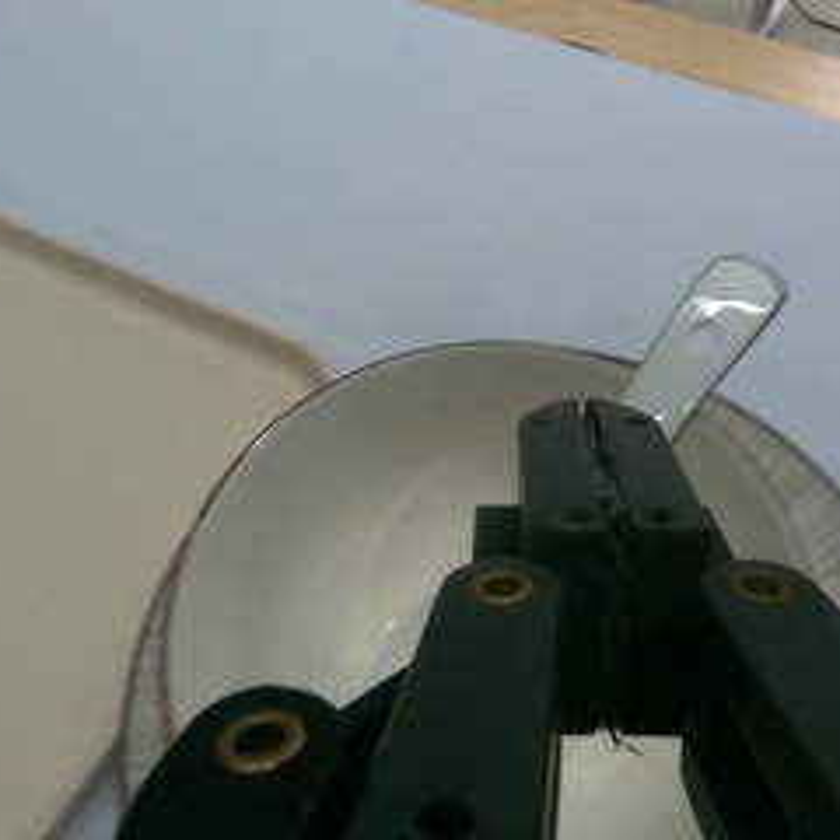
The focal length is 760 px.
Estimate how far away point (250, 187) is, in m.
0.31
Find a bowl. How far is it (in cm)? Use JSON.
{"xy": [355, 509], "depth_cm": 17.4}
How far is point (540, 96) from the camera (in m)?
0.35
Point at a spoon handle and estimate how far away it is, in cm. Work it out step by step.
Location: (712, 334)
Endpoints: (673, 319), (732, 363)
Size in pixels = sqrt((732 - 673)^2 + (363 - 319)^2) = 74 px
Real size: about 1.5 cm
Distance = focal length * real size / size in pixels = 760 * 1.5 / 74 = 15.4 cm
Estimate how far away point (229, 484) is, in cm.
14.7
